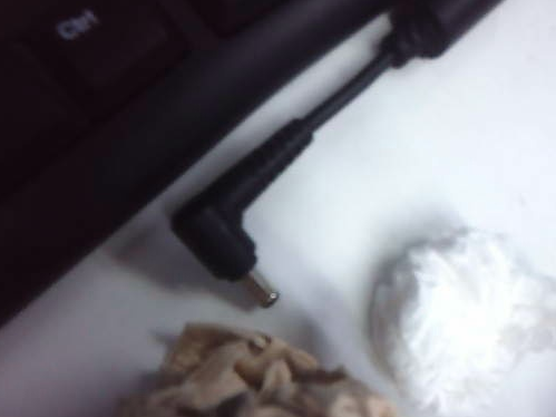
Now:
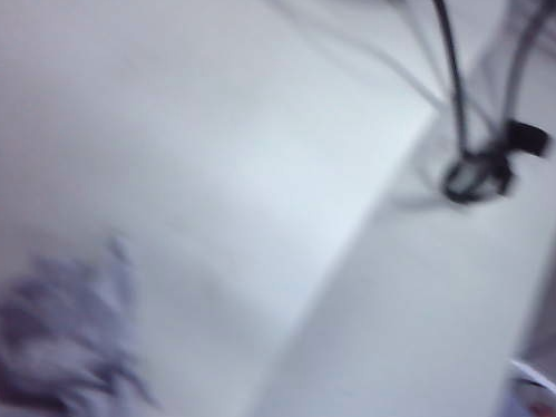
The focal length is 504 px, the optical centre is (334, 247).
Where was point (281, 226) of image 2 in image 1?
out of view
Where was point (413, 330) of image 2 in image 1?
out of view
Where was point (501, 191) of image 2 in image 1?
out of view
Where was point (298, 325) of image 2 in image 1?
out of view
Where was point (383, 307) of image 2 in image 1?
out of view
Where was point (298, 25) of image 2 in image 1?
out of view
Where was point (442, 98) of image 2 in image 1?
out of view
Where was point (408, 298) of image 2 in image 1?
out of view
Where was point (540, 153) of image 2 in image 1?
out of view
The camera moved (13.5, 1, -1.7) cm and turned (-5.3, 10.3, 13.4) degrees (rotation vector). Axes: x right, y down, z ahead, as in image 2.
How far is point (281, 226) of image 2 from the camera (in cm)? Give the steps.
Same point in image 1: out of view, so can't triangulate
Depth ≈ 18.9 cm
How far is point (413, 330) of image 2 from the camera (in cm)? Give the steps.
Same point in image 1: out of view, so can't triangulate
Depth ≈ 26.7 cm
